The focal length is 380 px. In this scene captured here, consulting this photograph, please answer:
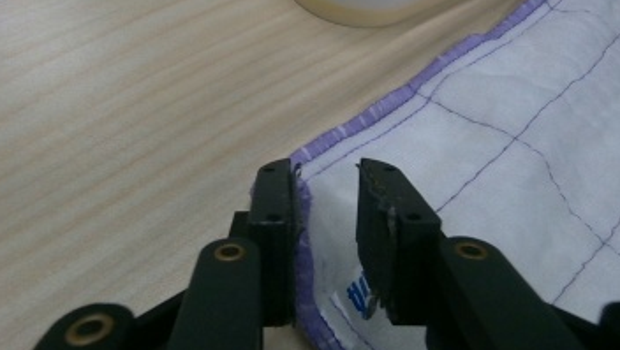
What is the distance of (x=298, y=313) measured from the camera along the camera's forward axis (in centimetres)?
10.4

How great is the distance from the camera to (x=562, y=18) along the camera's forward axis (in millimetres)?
182

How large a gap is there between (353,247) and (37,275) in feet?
0.28

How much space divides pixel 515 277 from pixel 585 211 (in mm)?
95

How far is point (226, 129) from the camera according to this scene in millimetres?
132

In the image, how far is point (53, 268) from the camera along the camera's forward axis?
0.10 meters

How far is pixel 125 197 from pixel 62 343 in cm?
7.1

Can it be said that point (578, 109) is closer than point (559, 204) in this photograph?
No

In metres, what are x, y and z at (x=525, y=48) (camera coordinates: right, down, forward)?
(0.095, -0.056, 0.169)

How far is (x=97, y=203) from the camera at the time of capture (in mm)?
114

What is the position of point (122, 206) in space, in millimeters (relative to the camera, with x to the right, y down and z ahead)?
(-57, 10, 115)

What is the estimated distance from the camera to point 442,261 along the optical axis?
0.07 meters

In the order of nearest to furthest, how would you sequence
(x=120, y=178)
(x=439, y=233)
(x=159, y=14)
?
(x=439, y=233) < (x=120, y=178) < (x=159, y=14)

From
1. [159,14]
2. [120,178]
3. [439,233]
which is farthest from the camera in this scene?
[159,14]

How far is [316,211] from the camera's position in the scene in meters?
0.10

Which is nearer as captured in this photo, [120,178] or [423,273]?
[423,273]

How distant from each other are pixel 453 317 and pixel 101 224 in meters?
0.10

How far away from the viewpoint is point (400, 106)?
0.14 meters

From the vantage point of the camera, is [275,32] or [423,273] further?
[275,32]

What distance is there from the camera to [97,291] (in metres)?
0.10

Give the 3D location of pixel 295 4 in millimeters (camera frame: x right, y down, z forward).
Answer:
(-7, -75, 166)

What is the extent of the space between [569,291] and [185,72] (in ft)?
0.49

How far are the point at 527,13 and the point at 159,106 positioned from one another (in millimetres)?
168
